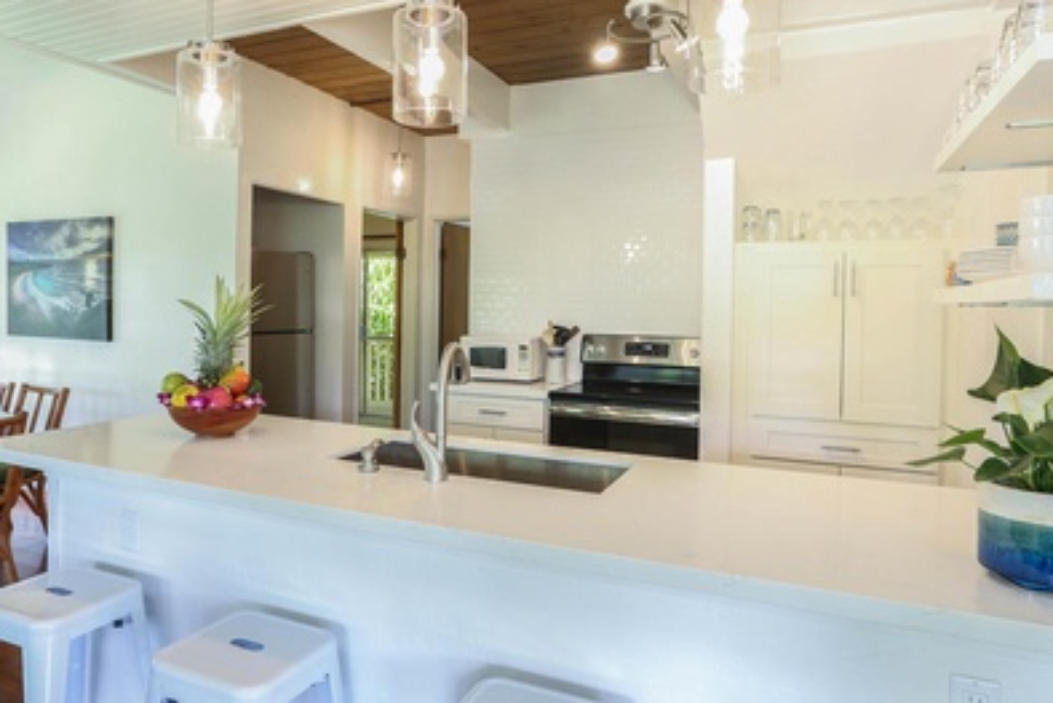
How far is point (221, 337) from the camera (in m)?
2.29
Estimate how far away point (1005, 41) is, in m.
1.28
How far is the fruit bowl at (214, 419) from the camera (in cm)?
216.8
